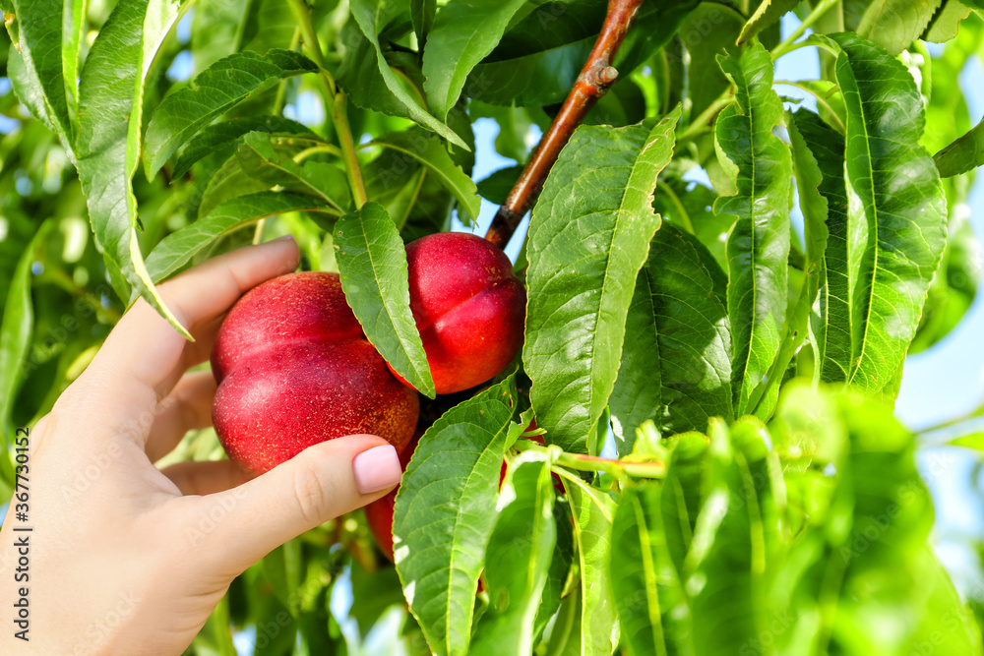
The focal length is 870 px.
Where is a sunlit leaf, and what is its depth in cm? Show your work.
Position in the image: (587, 269)
Edge pixels: (552, 441), (617, 128)
Size in the image = sqrt((617 - 552)**2 + (441 - 128)**2) = 320 px
Actual size ~ 9.0 cm
Depth = focal length * actual size / size in the image = 870 * 9.0 / 320 = 24.5 cm
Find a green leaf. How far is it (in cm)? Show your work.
Position in the image: (756, 221)
Edge pixels: (747, 410), (756, 44)
Size in the image = sqrt((756 - 747)**2 + (410 - 44)**2) = 366 px
Actual size ~ 9.9 cm
Depth = focal length * actual size / size in the image = 870 * 9.9 / 366 = 23.5 cm
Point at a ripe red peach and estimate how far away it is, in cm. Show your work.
Position in the image: (300, 375)
Edge pixels: (217, 337), (414, 424)
Size in the image = sqrt((414 - 217)**2 + (424 - 337)**2) = 215 px
Actual size ~ 6.8 cm
Depth = focal length * actual size / size in the image = 870 * 6.8 / 215 = 27.5 cm
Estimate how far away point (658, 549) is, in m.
0.204
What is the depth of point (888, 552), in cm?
16.3
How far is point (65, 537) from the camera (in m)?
0.270
